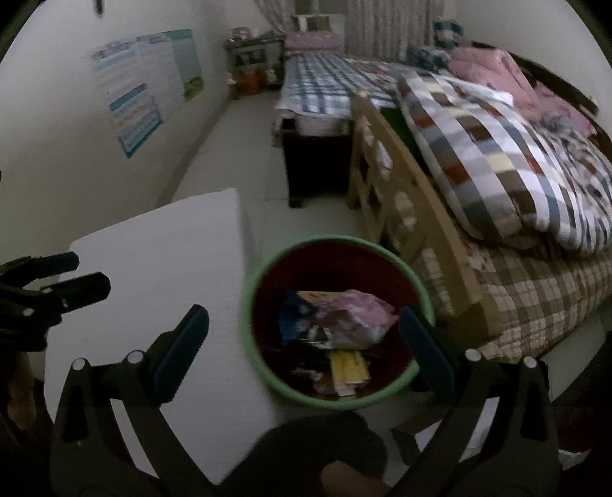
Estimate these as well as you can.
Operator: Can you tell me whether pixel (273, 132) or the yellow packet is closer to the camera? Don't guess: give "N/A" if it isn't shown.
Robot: The yellow packet.
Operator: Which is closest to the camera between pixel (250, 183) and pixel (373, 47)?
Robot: Pixel (250, 183).
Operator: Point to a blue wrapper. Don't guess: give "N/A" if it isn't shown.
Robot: (291, 311)
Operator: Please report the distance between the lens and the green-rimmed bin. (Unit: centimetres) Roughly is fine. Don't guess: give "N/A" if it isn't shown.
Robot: ~35 cm.
